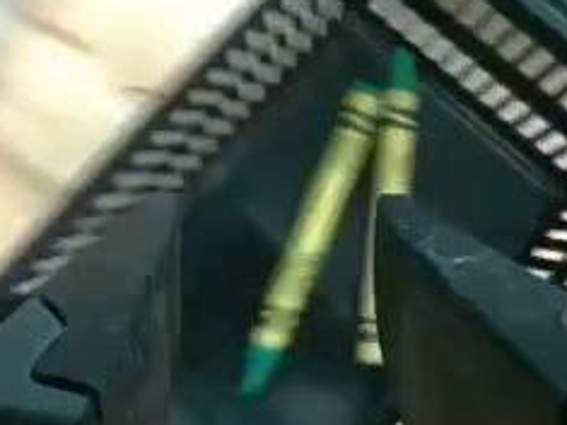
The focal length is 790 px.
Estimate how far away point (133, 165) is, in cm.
19.4
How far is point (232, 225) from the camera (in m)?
0.23
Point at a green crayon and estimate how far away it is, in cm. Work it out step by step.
Location: (314, 228)
Endpoints: (249, 395), (371, 88)
Span in the image = sqrt((371 - 249)**2 + (395 - 88)**2) = 330 px
True span ~ 9.5 cm
Distance from the camera = focal length * true span / span in the image = 790 * 9.5 / 330 = 22.7 cm
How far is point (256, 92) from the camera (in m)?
0.23
